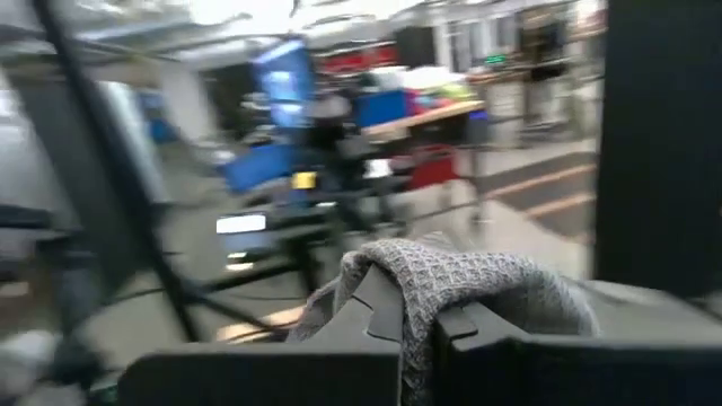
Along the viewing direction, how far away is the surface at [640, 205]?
Approximately 75.0 inches
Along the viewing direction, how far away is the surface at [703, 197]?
Approximately 68.9 inches
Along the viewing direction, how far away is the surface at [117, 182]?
Approximately 24.2 inches
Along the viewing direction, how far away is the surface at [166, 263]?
Approximately 26.6 inches
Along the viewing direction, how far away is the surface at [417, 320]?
Approximately 2.9 inches
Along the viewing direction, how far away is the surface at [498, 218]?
Approximately 129.7 inches
